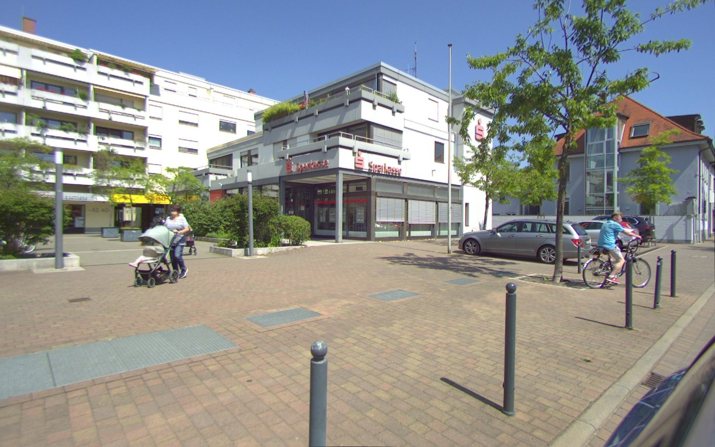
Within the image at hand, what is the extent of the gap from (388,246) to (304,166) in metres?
6.36

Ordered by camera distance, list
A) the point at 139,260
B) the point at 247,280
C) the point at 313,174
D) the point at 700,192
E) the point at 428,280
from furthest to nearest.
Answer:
the point at 700,192 → the point at 313,174 → the point at 428,280 → the point at 247,280 → the point at 139,260

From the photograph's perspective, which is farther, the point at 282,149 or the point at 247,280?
the point at 282,149

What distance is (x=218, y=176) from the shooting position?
2879cm

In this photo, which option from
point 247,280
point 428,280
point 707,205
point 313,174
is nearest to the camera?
point 247,280

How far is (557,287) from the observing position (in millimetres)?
7927

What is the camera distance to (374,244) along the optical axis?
56.4 feet

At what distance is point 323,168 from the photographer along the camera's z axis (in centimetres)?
1833

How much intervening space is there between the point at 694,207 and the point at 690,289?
2487 cm

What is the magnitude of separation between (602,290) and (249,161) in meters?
24.6

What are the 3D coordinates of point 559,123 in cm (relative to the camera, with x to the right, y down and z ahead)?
(503, -222, 897)

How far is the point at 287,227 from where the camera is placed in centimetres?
1537

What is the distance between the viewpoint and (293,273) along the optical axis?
9.02 meters

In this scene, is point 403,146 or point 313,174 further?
point 403,146

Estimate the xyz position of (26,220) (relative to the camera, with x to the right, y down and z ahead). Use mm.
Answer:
(-8995, 38, 10214)

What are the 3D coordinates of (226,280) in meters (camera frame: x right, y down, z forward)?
(-2.66, 1.25, 7.82)

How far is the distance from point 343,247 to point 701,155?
28838 millimetres

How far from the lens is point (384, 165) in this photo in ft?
64.7

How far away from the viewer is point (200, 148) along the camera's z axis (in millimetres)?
38111

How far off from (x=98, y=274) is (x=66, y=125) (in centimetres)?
2838

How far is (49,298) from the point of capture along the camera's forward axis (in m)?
5.89

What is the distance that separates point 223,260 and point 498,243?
9.65 meters

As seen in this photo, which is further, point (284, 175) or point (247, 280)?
point (284, 175)
